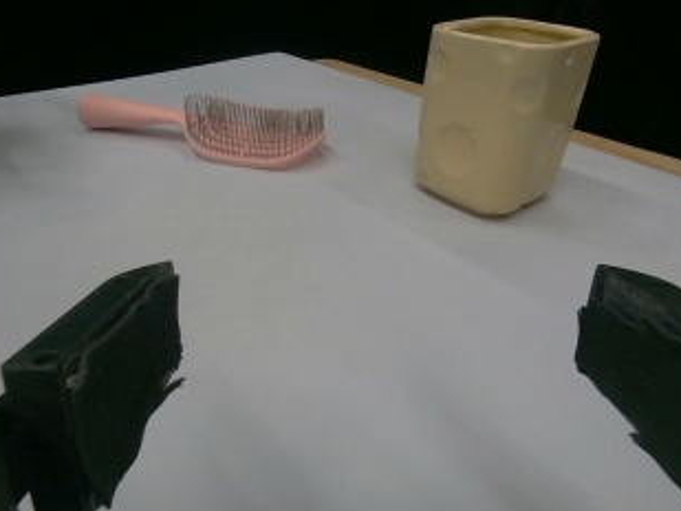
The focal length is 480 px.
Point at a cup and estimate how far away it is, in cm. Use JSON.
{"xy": [501, 106], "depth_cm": 27.4}
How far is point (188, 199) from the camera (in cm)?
33.6
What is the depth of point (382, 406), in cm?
19.6
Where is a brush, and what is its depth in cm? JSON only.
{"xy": [223, 128], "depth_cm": 39.8}
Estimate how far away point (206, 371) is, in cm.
20.9
